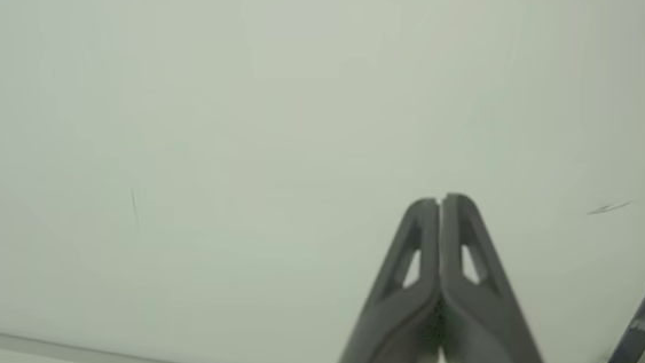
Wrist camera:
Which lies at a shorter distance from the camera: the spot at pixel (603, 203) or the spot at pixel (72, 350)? The spot at pixel (603, 203)
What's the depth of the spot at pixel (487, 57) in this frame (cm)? 73.4 centimetres
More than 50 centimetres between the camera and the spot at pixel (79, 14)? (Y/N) Y
